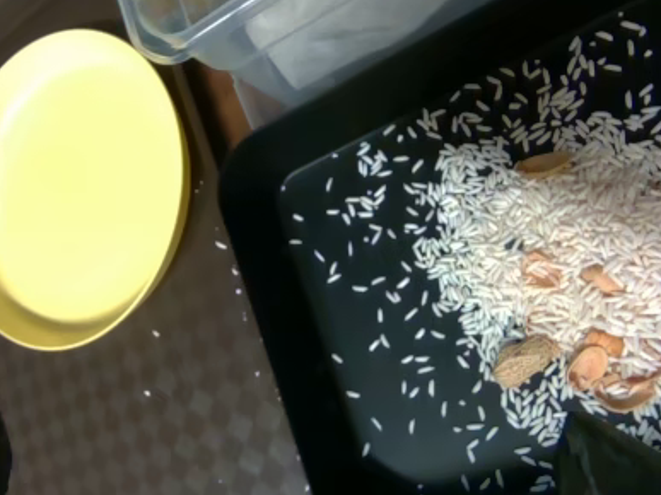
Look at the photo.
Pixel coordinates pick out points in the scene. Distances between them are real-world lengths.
est. distance point (x=499, y=0) to point (x=521, y=86) = 0.04 m.
greater camera distance (point (x=217, y=16), point (x=388, y=463)) = Point (x=388, y=463).
camera depth of point (x=624, y=342) = 0.21 m.
d_depth(point (x=398, y=33), point (x=499, y=0)) = 0.04 m.
farther one between point (x=521, y=86) and point (x=98, y=67) = Point (x=98, y=67).
